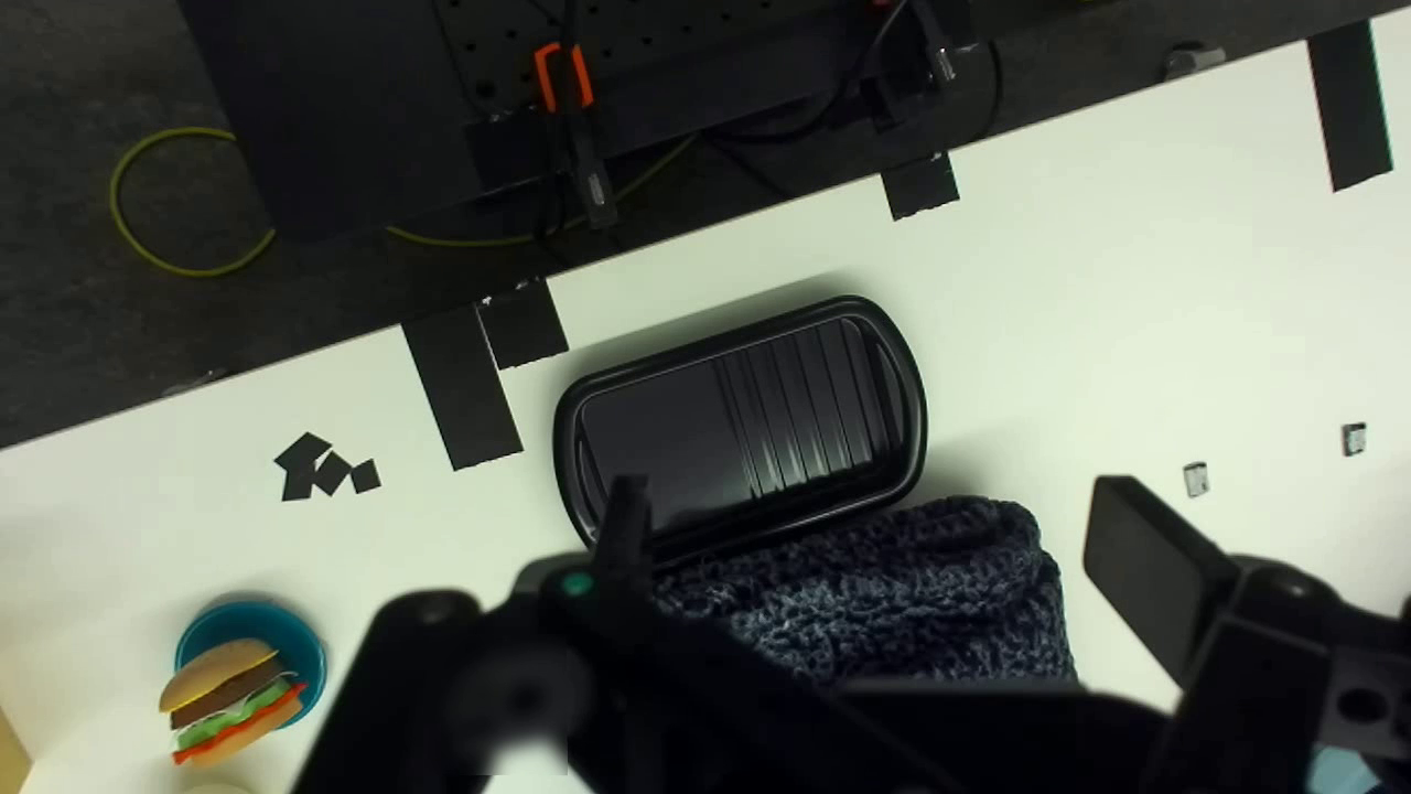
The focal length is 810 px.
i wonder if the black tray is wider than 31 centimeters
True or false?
False.
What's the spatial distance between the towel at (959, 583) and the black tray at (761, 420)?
17.2 centimeters.
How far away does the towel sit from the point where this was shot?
51.6 centimeters.
